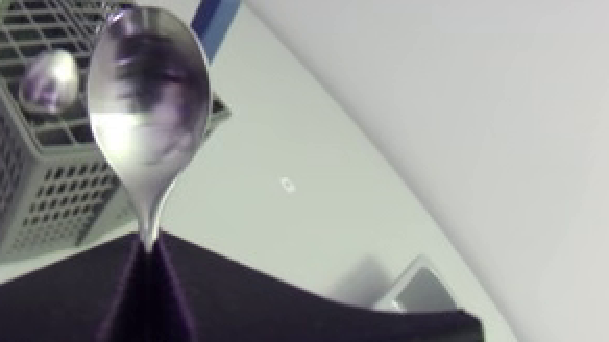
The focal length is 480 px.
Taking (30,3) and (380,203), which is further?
(380,203)

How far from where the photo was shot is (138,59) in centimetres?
10.0

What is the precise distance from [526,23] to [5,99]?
2.106 feet

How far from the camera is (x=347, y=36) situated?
2.438ft

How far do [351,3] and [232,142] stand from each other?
14.05 inches

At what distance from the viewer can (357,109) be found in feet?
2.502

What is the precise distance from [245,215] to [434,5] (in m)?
0.437

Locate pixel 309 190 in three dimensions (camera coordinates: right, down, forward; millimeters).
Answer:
(6, 22, 544)

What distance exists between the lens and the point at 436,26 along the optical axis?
669mm

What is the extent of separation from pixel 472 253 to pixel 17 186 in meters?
0.661

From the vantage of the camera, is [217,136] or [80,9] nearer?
[80,9]

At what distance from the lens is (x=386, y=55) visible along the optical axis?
71.8 centimetres

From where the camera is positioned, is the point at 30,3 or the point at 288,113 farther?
the point at 288,113

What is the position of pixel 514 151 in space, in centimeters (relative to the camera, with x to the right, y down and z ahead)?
(31.2, -2.0, 64.9)

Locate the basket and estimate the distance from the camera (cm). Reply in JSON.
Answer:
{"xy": [28, 99], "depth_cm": 19.3}

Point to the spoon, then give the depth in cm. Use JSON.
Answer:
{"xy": [147, 109], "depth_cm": 10.1}

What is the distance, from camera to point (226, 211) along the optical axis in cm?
43.0

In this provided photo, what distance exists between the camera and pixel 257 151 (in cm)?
52.8

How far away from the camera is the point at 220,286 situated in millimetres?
68
